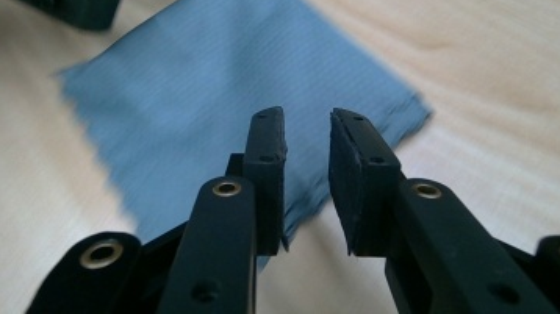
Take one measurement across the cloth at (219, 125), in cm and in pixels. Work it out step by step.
Physical span: about 12.4 cm
Opposite edges: (119, 190), (347, 43)
Apparent span = sqrt((347 - 119)^2 + (190 - 43)^2) = 271 px
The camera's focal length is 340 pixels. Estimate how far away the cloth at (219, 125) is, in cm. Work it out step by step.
Depth = focal length * physical span / apparent span = 340 * 12.4 / 271 = 15.6 cm
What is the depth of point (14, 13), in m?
0.20
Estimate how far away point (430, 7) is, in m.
0.18
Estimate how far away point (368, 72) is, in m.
0.16
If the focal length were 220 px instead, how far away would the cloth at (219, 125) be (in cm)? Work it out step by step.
Depth = focal length * physical span / apparent span = 220 * 12.4 / 271 = 10.1 cm
